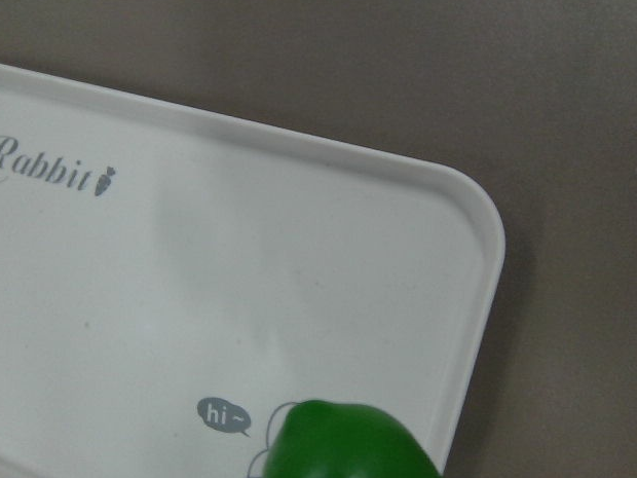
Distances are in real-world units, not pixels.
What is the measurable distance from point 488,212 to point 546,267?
0.119 ft

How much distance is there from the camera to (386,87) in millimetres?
214

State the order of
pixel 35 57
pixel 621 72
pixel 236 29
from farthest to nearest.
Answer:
1. pixel 35 57
2. pixel 236 29
3. pixel 621 72

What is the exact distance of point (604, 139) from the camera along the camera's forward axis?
0.644 feet

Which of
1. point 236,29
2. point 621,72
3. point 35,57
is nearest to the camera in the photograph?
point 621,72

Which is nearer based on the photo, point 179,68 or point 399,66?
point 399,66

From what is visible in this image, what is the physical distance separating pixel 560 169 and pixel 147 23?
0.206m

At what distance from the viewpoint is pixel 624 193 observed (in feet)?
0.642

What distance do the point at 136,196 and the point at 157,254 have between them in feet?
0.102

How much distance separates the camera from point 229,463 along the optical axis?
9.11 inches

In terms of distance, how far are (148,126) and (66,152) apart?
4.9 centimetres

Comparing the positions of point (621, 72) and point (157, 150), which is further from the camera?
point (157, 150)

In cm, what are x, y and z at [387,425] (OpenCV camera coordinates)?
(2.7, 7.3, 18.7)

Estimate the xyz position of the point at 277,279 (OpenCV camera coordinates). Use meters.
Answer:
(-0.019, 0.019, 0.225)

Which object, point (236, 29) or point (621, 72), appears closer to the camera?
point (621, 72)

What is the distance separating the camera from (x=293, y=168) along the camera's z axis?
0.222 m

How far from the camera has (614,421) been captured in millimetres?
199

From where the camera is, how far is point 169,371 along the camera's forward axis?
237 millimetres

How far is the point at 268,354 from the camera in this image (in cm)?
22.7

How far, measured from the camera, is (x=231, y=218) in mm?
229

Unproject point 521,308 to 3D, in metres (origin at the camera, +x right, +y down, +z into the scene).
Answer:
(0.088, 0.030, 0.205)

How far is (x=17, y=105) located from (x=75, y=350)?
13.3cm

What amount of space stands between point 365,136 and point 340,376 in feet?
0.365
